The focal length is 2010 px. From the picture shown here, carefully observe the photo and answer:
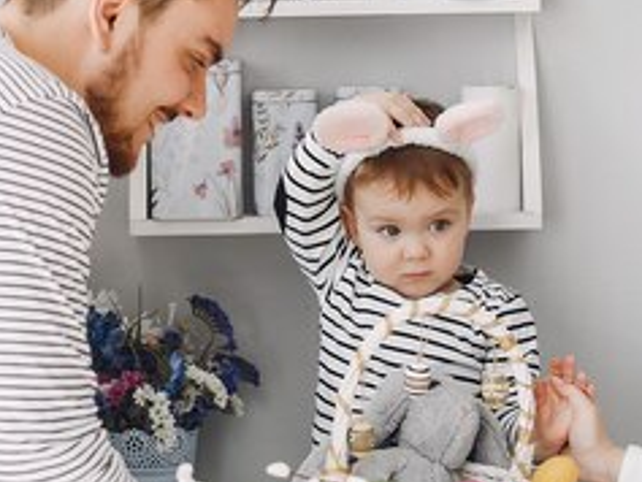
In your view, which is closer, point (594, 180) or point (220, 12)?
point (220, 12)

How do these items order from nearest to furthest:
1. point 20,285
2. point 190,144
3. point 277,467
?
point 20,285
point 277,467
point 190,144

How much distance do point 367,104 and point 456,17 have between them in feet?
1.20

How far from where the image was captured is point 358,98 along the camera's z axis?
224 cm

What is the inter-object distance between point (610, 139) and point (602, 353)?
28 cm

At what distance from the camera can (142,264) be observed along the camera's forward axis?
257cm

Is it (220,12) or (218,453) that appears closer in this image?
(220,12)

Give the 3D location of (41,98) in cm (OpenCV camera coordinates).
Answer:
(-23, -12, 168)

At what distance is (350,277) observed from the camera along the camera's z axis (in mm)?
2382

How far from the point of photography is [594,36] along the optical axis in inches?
100

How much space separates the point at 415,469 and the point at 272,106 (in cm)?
54

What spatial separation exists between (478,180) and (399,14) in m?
0.23

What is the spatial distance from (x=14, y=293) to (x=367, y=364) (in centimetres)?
70

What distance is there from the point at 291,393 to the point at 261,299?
13 cm

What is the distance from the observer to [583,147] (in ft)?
8.42

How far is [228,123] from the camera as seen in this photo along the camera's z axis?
2451 mm

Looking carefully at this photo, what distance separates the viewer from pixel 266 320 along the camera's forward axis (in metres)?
2.58

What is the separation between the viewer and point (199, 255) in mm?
2571

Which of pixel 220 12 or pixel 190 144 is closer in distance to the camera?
pixel 220 12

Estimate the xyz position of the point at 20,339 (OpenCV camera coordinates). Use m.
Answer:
(-0.25, 0.08, 1.65)

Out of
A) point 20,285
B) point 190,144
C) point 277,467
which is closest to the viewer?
point 20,285

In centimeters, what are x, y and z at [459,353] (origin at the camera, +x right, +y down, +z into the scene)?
(16, 13, 235)

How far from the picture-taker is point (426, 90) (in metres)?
2.55
